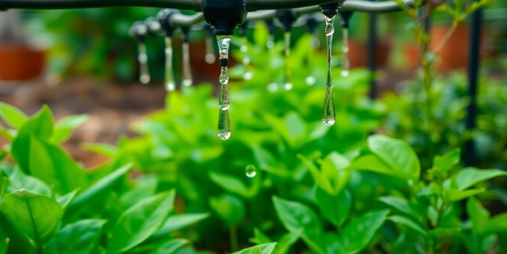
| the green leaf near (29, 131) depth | 0.599 meters. |
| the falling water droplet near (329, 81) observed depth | 0.470 meters. |
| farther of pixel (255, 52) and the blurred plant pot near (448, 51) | The blurred plant pot near (448, 51). |
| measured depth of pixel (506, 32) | 1.915 meters. |
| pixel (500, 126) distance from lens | 0.799 meters. |
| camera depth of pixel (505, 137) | 0.794 meters. |
